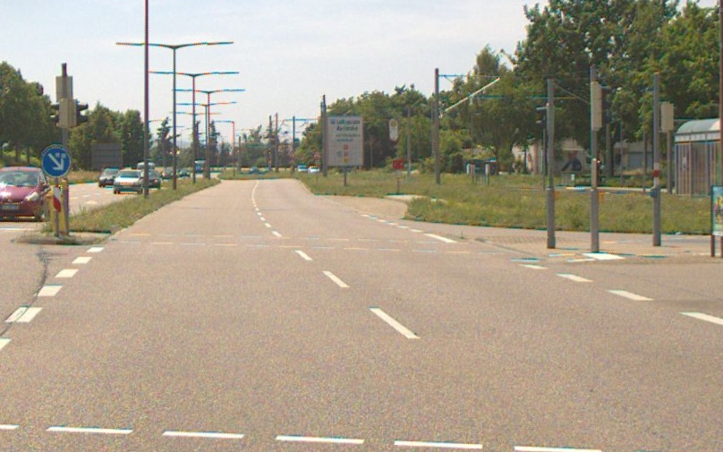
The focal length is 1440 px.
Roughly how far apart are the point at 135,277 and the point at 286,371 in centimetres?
965

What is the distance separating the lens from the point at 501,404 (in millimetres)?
9775

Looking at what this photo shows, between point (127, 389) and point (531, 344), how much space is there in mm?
4512

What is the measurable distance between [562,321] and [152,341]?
4.70 meters

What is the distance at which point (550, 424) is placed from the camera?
9077 millimetres

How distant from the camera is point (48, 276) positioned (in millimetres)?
20485

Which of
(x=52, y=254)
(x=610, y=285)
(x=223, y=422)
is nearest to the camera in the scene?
(x=223, y=422)

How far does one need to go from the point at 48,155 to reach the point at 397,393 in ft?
68.4

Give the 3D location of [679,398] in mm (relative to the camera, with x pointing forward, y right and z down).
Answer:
(10195, 2175, 1128)

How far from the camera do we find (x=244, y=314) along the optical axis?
15.6 metres

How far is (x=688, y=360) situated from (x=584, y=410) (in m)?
2.89

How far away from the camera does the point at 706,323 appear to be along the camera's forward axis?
51.1ft

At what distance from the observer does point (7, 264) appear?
22.9 meters

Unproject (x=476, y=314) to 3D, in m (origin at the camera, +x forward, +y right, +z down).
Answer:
(16.20, 1.26, 0.93)

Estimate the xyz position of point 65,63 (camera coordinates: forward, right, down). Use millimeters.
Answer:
(32353, -6722, -3499)

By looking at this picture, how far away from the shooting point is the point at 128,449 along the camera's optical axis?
7983 mm

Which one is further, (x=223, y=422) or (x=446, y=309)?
(x=446, y=309)

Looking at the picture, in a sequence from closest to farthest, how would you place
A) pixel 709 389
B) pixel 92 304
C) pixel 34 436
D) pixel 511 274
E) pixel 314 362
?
pixel 34 436 < pixel 709 389 < pixel 314 362 < pixel 92 304 < pixel 511 274

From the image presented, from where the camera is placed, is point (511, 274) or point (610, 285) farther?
point (511, 274)

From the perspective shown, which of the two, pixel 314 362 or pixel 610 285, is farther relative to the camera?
pixel 610 285

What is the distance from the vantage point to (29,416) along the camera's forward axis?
895 centimetres

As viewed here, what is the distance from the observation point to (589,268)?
24.6m

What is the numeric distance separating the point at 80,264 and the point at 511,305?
344 inches
